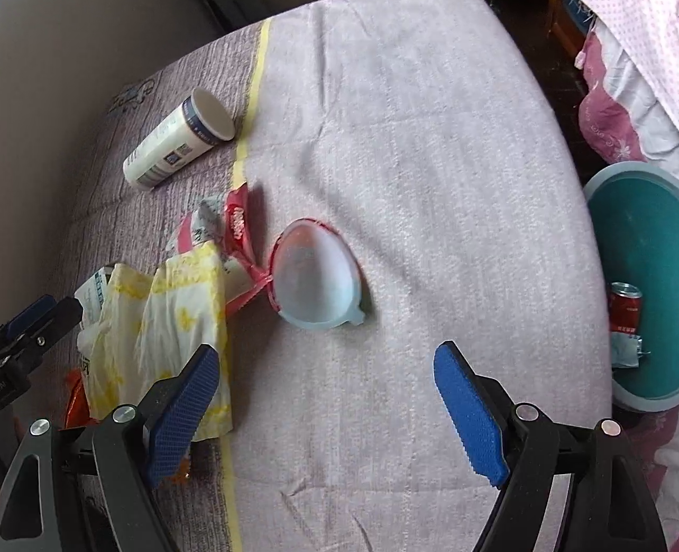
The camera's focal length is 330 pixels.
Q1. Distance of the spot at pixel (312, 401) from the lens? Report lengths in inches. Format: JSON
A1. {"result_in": 7.6}

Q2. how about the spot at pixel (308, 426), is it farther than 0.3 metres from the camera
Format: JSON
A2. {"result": false}

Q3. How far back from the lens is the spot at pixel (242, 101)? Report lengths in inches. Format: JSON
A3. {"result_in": 10.9}

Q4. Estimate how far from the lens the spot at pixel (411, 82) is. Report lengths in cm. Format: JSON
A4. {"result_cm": 22.7}

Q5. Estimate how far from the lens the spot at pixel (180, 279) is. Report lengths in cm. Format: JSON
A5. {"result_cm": 19.2}

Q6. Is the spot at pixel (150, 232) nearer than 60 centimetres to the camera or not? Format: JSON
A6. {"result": true}

